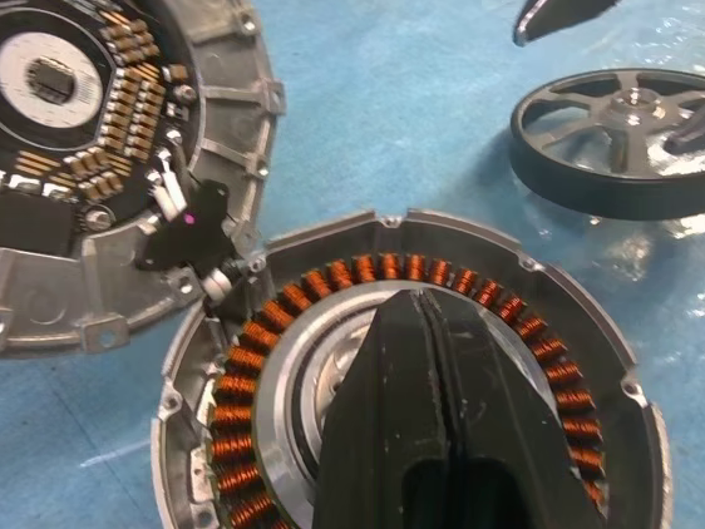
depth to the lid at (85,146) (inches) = 3.4
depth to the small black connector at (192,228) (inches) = 3.8
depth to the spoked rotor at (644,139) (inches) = 6.1
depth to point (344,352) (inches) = 4.0
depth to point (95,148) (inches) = 3.5
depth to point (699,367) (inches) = 5.7
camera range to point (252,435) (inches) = 3.6
